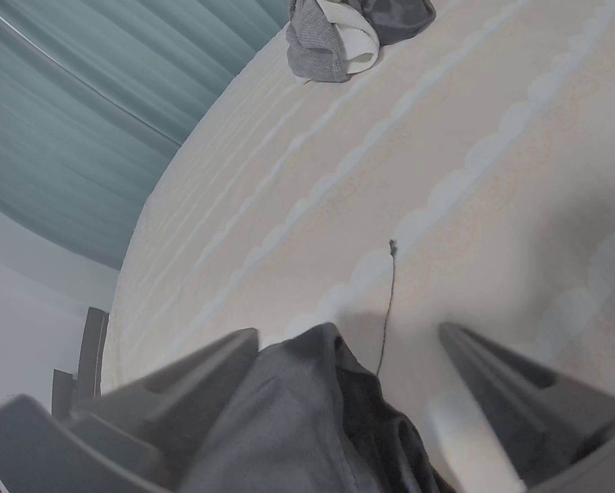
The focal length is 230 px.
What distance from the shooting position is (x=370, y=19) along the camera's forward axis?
0.164m

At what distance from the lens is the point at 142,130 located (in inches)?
51.11

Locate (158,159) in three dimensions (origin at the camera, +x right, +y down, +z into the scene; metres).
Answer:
(-1.079, -0.574, 1.481)

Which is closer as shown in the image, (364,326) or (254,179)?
(364,326)

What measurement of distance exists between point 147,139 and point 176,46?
2.106ft

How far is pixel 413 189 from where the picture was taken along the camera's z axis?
11.6 centimetres

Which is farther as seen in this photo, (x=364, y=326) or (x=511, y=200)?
(x=364, y=326)

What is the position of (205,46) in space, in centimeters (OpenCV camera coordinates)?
(-63.1, -109.5, 101.0)

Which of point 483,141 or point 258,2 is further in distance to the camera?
point 258,2

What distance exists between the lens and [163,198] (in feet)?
2.504

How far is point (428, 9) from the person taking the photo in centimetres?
14.4

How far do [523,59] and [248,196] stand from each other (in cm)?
26.9

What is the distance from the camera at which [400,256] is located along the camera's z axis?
111mm

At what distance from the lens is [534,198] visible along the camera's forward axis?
0.230 ft

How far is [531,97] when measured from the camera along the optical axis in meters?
0.074

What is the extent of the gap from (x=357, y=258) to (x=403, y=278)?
0.030 meters

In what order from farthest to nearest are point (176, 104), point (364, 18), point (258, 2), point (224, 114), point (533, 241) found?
point (176, 104) → point (258, 2) → point (224, 114) → point (364, 18) → point (533, 241)

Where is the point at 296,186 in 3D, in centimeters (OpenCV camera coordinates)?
(-1.0, -5.0, 19.4)

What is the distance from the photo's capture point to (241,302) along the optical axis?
193 mm

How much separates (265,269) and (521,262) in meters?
0.163

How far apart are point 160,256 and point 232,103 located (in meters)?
0.453

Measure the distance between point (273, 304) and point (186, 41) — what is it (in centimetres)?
156.6

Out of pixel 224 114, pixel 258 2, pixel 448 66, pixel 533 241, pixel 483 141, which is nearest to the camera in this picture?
pixel 533 241
